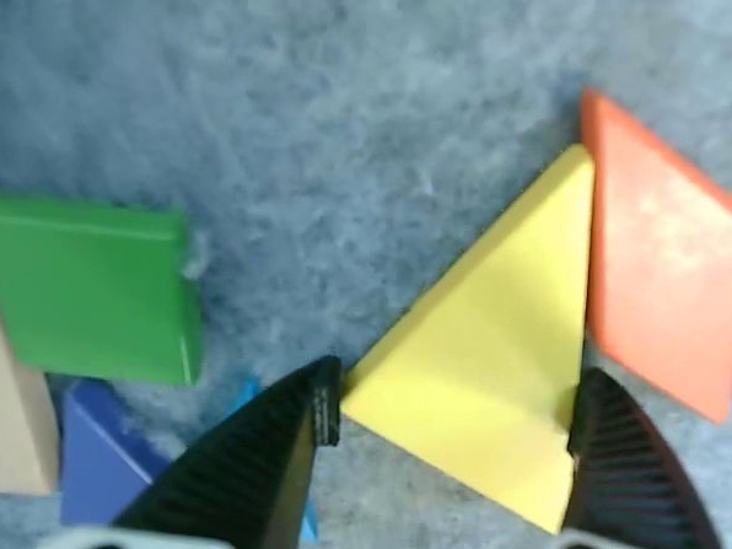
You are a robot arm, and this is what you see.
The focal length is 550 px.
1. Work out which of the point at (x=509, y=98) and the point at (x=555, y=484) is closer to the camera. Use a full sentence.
Comparing the point at (x=509, y=98) with the point at (x=555, y=484), the nearer to the camera is the point at (x=509, y=98).
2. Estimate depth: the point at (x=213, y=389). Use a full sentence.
The estimated depth of the point at (x=213, y=389) from the camera is 5.0 inches.
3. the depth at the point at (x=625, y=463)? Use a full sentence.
The point at (x=625, y=463) lies at roughly 3.5 inches from the camera.
